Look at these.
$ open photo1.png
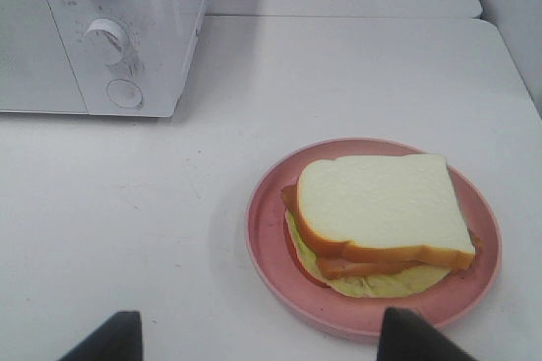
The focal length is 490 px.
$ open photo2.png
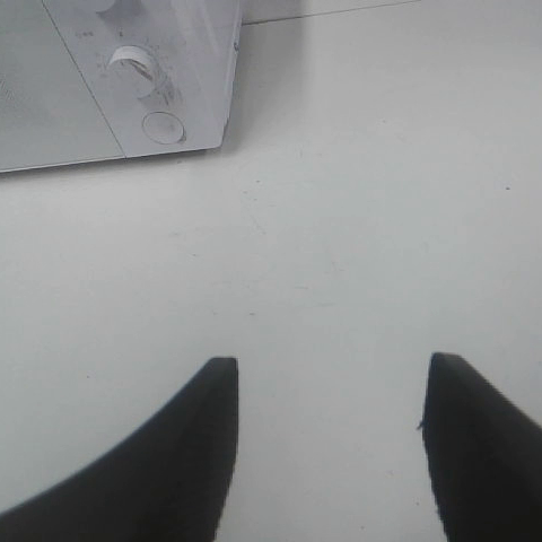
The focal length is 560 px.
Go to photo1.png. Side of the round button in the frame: left.
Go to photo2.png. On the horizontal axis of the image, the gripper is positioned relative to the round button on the right.
